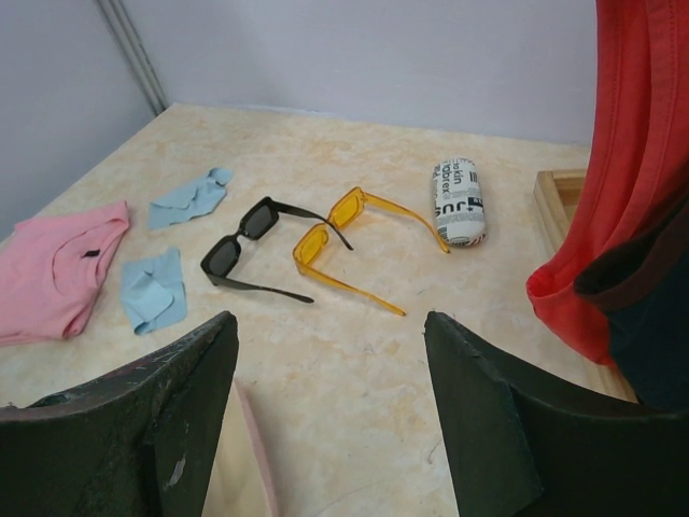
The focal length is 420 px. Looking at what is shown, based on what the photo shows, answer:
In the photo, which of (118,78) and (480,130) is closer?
(480,130)

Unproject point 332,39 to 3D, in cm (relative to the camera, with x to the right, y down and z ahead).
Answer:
(-2.0, -36.7, 69.1)

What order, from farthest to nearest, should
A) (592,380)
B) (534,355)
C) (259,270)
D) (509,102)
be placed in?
1. (509,102)
2. (259,270)
3. (534,355)
4. (592,380)

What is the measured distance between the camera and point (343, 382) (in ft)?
1.435

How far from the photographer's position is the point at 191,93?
0.915 m

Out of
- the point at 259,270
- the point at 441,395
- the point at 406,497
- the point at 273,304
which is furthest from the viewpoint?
the point at 259,270

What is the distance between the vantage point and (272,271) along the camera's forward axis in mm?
557

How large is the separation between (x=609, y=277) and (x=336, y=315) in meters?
0.300

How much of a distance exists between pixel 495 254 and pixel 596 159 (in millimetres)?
293

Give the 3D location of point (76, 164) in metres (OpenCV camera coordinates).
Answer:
(-0.529, -0.193, 0.826)

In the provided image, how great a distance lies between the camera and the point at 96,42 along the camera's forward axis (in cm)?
80.9

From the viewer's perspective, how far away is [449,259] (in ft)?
1.731

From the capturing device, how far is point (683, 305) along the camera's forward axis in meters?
0.244

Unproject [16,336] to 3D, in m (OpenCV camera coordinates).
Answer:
(-0.413, 0.094, 0.525)

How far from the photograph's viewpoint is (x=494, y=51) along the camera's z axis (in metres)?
0.602

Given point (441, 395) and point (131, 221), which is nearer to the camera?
point (441, 395)

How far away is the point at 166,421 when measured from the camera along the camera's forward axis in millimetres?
86

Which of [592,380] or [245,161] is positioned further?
[245,161]

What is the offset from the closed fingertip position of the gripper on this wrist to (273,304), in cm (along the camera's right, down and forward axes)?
(-8.3, 3.2, 37.2)

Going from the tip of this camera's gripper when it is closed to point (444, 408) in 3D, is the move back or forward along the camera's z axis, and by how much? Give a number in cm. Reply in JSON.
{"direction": "back", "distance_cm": 2.6}

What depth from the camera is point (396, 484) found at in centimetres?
36.7

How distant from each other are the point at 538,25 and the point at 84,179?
0.797 metres

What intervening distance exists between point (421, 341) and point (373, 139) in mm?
405

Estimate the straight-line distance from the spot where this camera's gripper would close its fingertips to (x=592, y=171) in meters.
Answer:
0.189

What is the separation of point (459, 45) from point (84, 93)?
70.1 centimetres

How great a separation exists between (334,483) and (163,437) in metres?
0.334

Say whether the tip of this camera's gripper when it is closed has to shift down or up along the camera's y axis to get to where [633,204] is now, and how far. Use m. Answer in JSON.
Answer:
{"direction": "up", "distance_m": 0.053}
